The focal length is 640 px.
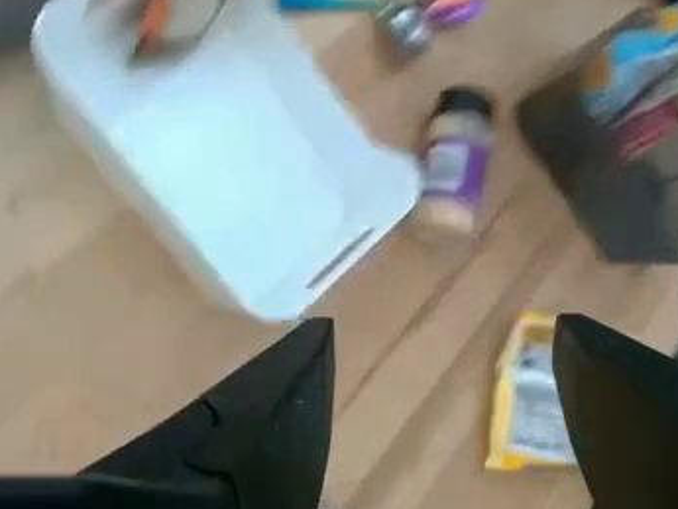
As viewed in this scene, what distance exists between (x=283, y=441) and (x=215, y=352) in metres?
0.33

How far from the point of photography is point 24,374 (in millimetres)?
351

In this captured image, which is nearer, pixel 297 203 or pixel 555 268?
pixel 297 203

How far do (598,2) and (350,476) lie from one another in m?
0.50

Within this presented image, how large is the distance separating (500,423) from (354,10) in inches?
12.77

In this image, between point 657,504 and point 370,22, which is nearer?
point 657,504

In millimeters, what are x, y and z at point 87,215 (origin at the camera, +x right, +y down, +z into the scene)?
(-144, -23, 374)

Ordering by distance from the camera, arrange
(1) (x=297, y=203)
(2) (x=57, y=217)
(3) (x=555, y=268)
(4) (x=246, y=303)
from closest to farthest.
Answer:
(4) (x=246, y=303), (2) (x=57, y=217), (1) (x=297, y=203), (3) (x=555, y=268)

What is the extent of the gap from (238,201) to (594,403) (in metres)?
0.34

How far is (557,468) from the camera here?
506 mm

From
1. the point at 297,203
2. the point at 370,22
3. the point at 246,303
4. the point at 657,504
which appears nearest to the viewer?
the point at 657,504

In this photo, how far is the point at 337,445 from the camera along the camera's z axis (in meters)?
0.42

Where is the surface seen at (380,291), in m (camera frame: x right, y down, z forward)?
(0.030, 0.026, 0.454)

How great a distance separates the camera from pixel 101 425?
36.5 cm

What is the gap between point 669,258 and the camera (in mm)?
499

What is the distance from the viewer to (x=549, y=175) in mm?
540

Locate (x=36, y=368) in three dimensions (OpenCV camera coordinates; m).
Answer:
(-0.161, 0.061, 0.354)

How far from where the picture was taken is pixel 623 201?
495 mm

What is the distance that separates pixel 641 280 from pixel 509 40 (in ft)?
0.83

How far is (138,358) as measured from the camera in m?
0.38

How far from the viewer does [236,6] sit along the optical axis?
400 mm

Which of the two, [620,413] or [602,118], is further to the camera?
[602,118]

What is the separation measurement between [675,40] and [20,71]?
1.405 feet
